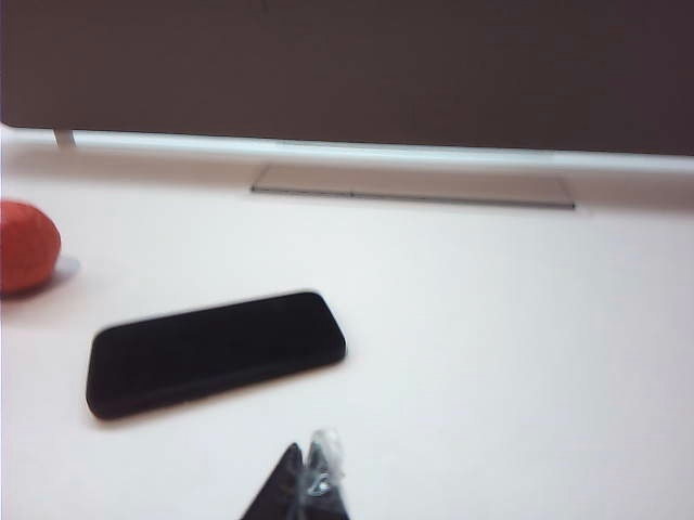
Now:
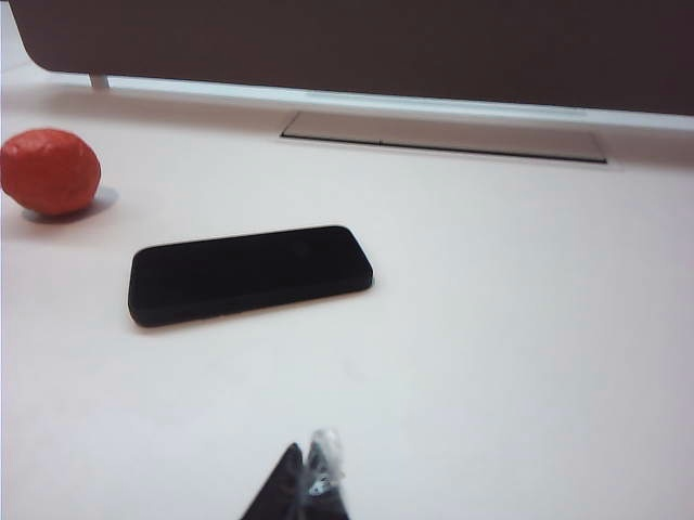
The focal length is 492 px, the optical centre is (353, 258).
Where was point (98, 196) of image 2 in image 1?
[58, 268]
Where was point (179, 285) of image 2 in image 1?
[141, 369]
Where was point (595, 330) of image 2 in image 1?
[578, 398]
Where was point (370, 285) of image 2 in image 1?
[344, 356]
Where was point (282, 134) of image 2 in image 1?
[252, 189]
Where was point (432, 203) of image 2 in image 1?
[406, 259]
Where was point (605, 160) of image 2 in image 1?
[574, 206]
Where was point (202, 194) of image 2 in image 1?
[169, 259]
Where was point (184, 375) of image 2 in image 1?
[146, 476]
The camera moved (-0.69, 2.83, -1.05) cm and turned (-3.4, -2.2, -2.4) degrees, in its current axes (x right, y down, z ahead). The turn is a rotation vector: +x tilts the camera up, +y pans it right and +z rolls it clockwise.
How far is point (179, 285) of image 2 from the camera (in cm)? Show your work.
In image 1: (141, 369)
Lens distortion: small
With the camera's turn undone = (141, 369) rotated by (3.4, 2.2, 2.4) degrees = (161, 329)
Parallax in y = 329 - 285 = 44 px
Pixels from centre = 329 - 258 = 71 px
Depth = (focal length * move down - pixels from centre * move ahead) / parallax = (492 * 2.83 - 71 * (-1.05)) / 44 = (1392.36 - (-74.55)) / 44 = 1466.91 / 44 = 33.3 cm
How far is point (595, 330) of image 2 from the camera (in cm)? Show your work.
In image 1: (578, 398)
Lens distortion: small
With the camera's turn undone = (578, 398) rotated by (3.4, 2.2, 2.4) degrees = (592, 379)
Parallax in y = 379 - 330 = 49 px
Pixels from centre = 379 - 258 = 121 px
Depth = (focal length * move down - pixels from centre * move ahead) / parallax = (492 * 2.83 - 121 * (-1.05)) / 49 = (1392.36 - (-127.05)) / 49 = 1519.41 / 49 = 31.0 cm
